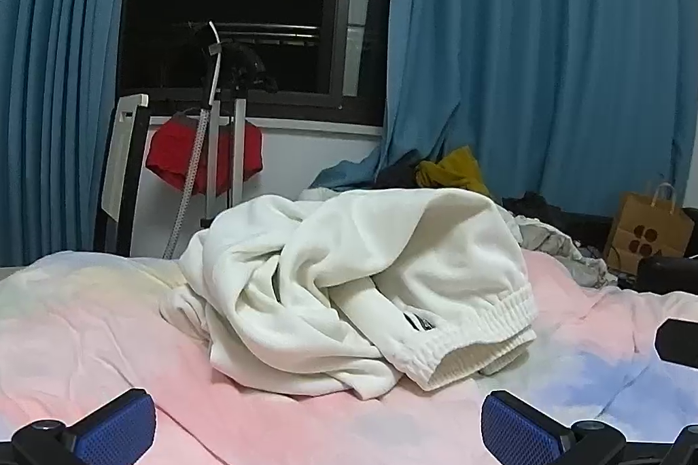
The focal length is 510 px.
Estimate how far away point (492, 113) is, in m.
1.73
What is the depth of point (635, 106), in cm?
174.6
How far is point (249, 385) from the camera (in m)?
0.49
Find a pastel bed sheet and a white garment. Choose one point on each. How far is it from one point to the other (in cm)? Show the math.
Pastel bed sheet: pixel (71, 332), depth ~ 55.4 cm
White garment: pixel (361, 288), depth ~ 55.8 cm
Difference in the image plane ~ 34.5 cm
Depth difference = 55.8 - 55.4 = 0.4 cm
Total distance = sqrt(difference in the image plane**2 + depth difference**2) = sqrt(34.5**2 + 0.4**2) = 34.5 cm
